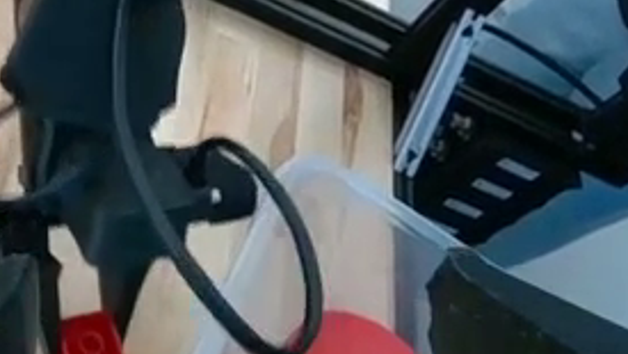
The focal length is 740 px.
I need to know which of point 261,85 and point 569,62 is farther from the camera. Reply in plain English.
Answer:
Point 569,62 lies farther out.
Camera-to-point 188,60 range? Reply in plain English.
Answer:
The depth is 611 mm.
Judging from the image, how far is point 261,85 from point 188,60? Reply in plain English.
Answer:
approx 69 mm
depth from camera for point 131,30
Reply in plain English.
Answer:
It's roughly 257 mm from the lens.
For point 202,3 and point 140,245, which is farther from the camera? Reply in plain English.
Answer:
Point 202,3, it's more distant.
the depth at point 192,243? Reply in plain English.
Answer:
518 mm from the camera.
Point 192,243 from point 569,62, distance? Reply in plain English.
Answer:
About 533 mm apart.
